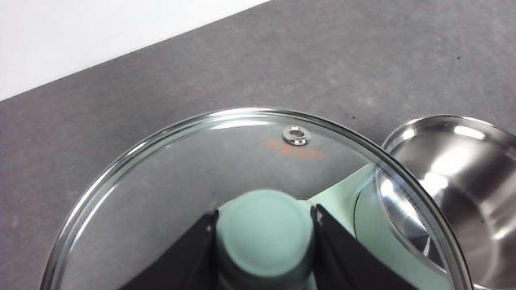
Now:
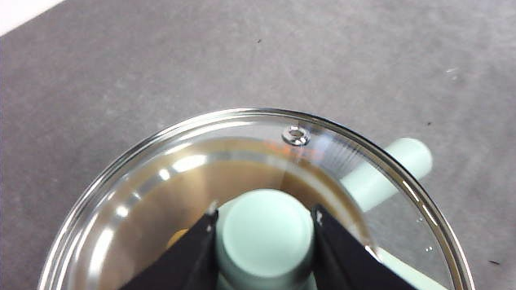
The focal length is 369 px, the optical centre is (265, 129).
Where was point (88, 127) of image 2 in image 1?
[316, 88]
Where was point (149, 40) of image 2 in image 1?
[366, 34]
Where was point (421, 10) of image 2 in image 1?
out of view
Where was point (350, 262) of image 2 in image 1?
on the gripper
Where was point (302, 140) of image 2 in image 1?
moved
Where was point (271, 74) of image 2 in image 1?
[464, 87]
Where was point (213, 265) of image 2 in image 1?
on the gripper
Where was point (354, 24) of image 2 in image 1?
out of view
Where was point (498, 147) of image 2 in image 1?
out of view
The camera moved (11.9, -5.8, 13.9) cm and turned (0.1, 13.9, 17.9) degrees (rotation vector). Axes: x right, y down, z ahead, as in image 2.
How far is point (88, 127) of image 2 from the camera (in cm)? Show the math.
In image 1: (316, 88)
Lens distortion: small
Without the rotation = (316, 88) rotated by (-0.1, -13.9, -17.9) degrees = (212, 89)
Disparity in x = 212 - 88 = 124 px
Pixels from centre = 212 - 265 = -53 px
Depth = (focal length * move right - pixels from centre * move ahead) / disparity = (369 * 11.9 - (-53) * 13.9) / 124 = (4391.1 - (-736.7)) / 124 = 5127.8 / 124 = 41.4 cm
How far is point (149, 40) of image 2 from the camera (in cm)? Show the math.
In image 1: (366, 34)
Lens distortion: small
Without the rotation = (366, 34) rotated by (-0.1, -13.9, -17.9) degrees = (243, 25)
Disparity in x = 243 - 149 = 94 px
Pixels from centre = 243 - 265 = -22 px
Depth = (focal length * move right - pixels from centre * move ahead) / disparity = (369 * 11.9 - (-22) * 13.9) / 94 = (4391.1 - (-305.8)) / 94 = 4696.9 / 94 = 50.0 cm
